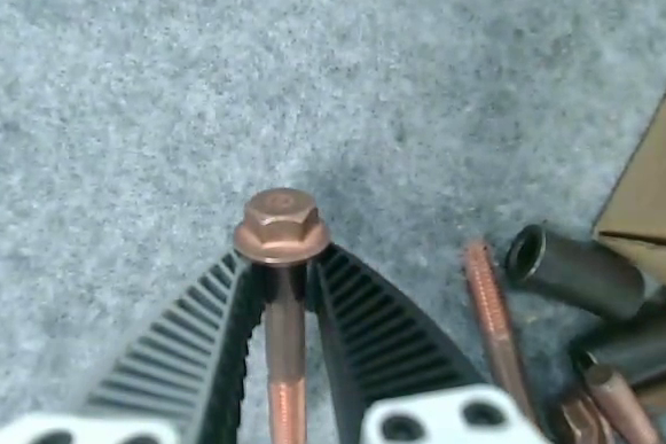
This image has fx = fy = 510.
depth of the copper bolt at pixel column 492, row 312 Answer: roughly 0.145 m
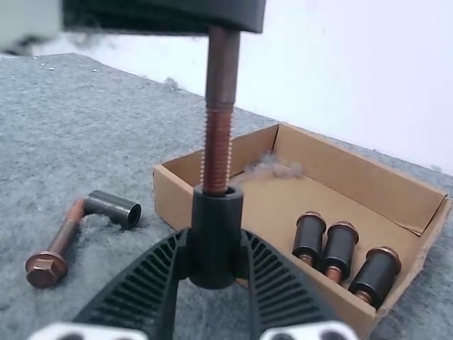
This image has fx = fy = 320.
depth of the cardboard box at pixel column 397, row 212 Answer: roughly 0.284 m
